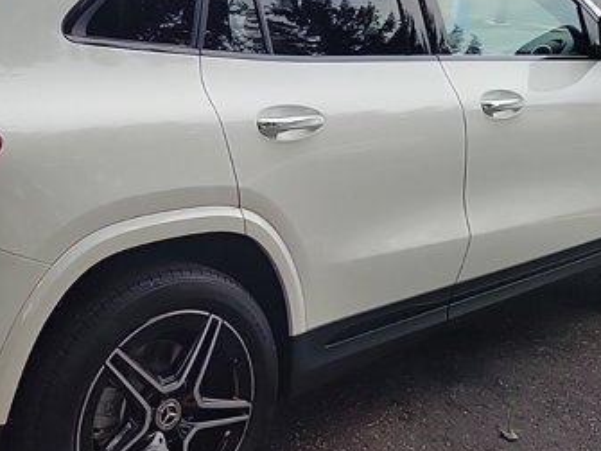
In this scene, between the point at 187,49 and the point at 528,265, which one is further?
the point at 528,265

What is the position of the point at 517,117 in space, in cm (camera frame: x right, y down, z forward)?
(78, -39, 309)

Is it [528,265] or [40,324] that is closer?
[40,324]

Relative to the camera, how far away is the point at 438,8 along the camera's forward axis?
9.73 feet

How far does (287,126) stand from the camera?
2312 millimetres

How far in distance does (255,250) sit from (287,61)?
0.56 meters

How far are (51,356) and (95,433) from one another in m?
0.34

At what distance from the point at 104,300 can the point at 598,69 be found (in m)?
2.43

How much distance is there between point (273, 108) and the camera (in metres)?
2.30

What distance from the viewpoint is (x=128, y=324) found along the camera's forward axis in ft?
6.72

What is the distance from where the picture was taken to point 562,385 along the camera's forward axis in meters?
3.42

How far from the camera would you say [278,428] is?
302 centimetres

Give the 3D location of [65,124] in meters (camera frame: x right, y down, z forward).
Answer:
(-0.55, -0.23, 1.88)

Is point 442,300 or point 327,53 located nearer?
point 327,53

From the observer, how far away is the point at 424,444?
9.65 feet

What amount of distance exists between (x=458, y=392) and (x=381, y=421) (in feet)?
1.33

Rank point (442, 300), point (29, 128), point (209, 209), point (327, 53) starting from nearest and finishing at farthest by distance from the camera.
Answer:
1. point (29, 128)
2. point (209, 209)
3. point (327, 53)
4. point (442, 300)

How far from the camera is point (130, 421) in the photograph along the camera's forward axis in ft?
7.25

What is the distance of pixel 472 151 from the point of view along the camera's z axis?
9.56ft

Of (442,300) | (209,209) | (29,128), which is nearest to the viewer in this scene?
(29,128)

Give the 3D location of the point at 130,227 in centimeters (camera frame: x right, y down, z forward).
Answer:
(-42, 0, 199)

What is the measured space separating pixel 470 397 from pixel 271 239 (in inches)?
53.3

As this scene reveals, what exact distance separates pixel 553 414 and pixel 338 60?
1.59 m
